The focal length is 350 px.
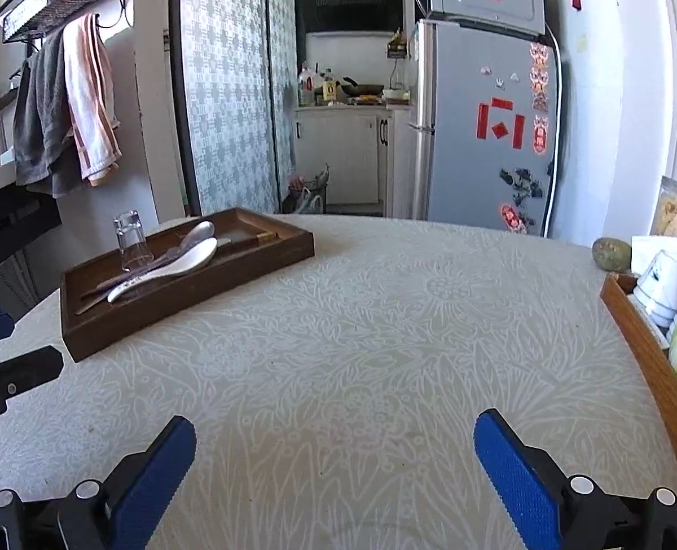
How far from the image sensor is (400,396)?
204 mm

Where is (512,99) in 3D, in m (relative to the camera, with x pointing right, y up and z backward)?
(0.447, 0.469, -0.737)

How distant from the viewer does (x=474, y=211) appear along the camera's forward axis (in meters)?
0.902

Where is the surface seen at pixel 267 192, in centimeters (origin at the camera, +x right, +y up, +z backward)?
(-36.0, 42.9, -172.8)

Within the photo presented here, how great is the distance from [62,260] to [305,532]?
1.152 metres

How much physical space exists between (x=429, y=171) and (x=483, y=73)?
1.036 feet

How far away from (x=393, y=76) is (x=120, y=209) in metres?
2.148

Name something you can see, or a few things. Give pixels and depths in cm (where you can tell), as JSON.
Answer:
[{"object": "stone", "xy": [611, 255], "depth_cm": 34.3}, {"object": "light wooden tray", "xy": [673, 401]}]

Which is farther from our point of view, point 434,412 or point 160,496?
point 434,412

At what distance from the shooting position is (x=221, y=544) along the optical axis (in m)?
0.118

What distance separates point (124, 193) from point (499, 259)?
0.833 meters

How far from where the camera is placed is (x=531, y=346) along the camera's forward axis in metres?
0.241

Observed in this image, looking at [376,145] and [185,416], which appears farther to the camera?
[376,145]

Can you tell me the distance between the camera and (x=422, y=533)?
124 mm

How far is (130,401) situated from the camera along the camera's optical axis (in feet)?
0.649

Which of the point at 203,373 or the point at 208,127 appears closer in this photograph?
the point at 203,373

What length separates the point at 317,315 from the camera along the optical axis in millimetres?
286

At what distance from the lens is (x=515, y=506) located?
0.223 ft
